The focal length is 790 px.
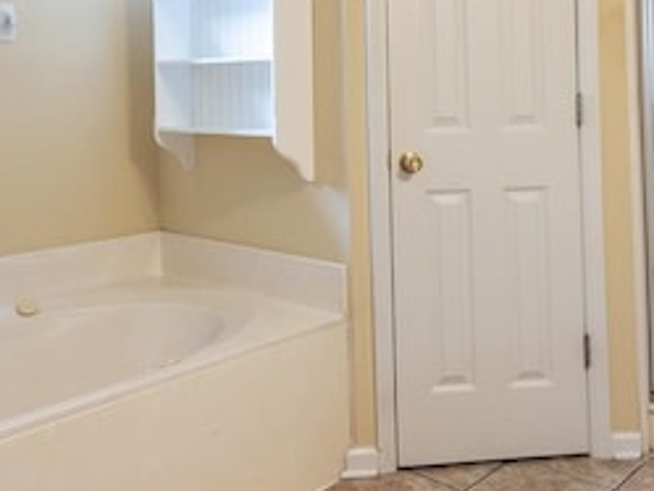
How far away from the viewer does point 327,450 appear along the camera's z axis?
7.82 ft

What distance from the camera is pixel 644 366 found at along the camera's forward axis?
256cm

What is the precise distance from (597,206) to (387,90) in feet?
2.40

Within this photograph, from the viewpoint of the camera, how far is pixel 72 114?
2.65 metres

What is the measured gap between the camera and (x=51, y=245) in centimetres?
265

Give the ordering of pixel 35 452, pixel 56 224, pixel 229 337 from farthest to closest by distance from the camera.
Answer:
pixel 56 224 → pixel 229 337 → pixel 35 452

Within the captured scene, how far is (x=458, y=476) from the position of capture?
246 cm

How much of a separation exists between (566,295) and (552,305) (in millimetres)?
51

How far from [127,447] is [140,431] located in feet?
0.15

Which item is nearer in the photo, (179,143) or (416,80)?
(416,80)

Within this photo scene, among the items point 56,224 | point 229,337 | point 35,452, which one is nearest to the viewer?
point 35,452

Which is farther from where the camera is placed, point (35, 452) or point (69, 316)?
point (69, 316)

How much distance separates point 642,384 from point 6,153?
213cm

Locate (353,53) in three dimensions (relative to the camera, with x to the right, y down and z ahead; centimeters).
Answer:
(8, -57, 229)

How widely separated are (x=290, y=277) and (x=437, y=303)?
46 cm

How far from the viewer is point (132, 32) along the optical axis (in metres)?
2.78

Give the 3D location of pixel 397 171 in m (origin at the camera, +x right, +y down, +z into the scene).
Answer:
(0.21, -0.23, 2.35)

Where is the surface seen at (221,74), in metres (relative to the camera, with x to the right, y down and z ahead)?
(-0.37, -0.59, 2.64)

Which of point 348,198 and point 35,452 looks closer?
point 35,452

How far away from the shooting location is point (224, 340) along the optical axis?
7.38 feet

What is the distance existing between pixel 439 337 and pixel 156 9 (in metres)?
1.42

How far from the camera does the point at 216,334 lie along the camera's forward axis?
244 centimetres

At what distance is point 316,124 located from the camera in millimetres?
2375
